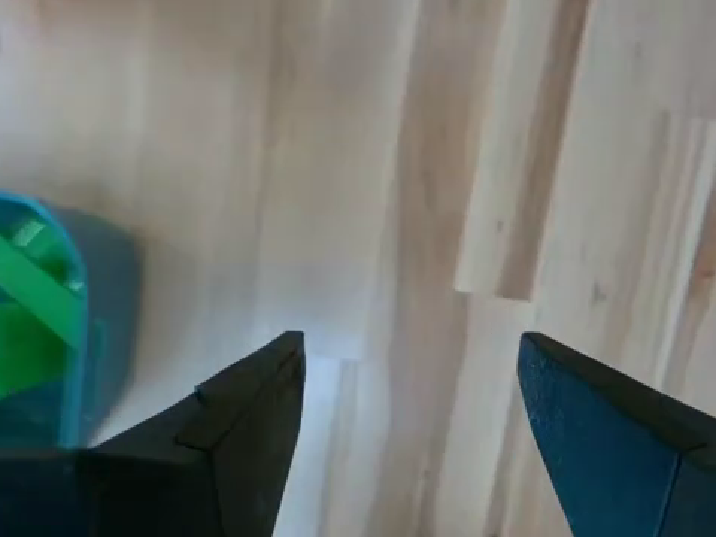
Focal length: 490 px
What is the remaining forward travel for the fingers to reach the green block at (0, 260)?
Answer:
11.8 cm.
so is the green block at (0, 260) left of the tool tip or what
(yes/no)
Answer:
Yes.
